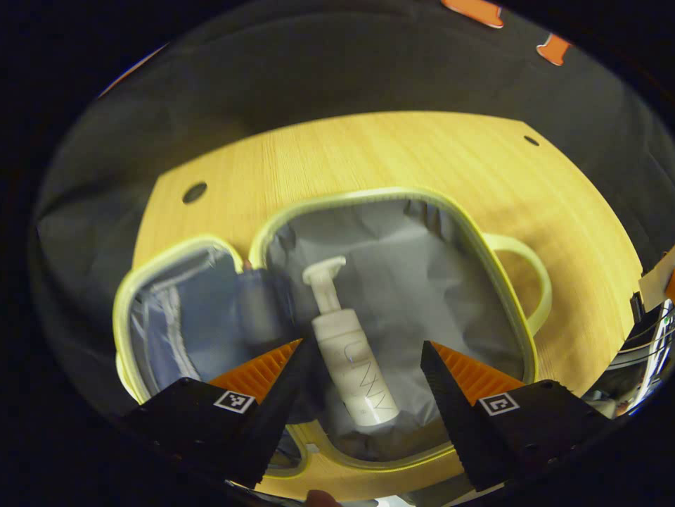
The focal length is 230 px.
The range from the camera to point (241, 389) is 8.3cm.
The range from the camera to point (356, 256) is 26.4cm.
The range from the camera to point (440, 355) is 11.2cm.
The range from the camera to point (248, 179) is 35.9cm.
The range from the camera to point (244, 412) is 6.1cm.
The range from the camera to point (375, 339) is 22.1cm.
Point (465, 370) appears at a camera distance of 9.2cm.
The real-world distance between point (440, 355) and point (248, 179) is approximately 39.6cm.
